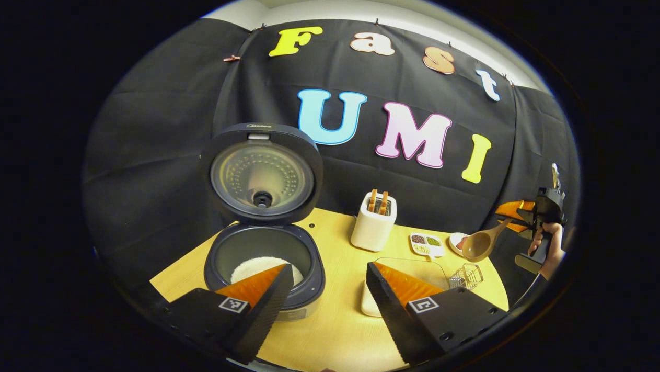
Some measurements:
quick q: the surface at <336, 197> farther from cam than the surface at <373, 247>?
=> Yes.
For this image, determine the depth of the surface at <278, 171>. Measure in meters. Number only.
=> 0.295
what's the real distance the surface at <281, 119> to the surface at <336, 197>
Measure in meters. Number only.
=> 0.533
